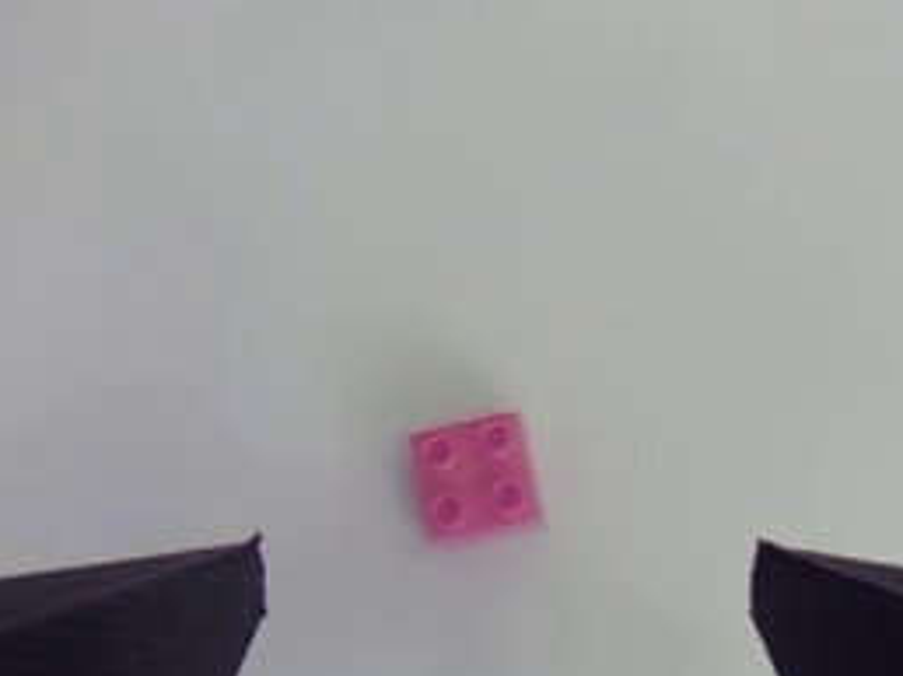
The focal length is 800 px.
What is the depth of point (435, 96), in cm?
27.5
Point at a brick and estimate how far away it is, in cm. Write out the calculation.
Position in the image: (477, 474)
Edge pixels: (418, 490), (531, 467)
Size in the image = √((531 − 418)² + (490 − 467)²) = 115 px
Physical size ≈ 3.1 cm
Distance = focal length × physical size ÷ size in the image = 800 × 3.1 ÷ 115 = 21.6 cm
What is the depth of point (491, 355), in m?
0.243
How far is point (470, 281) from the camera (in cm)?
25.1
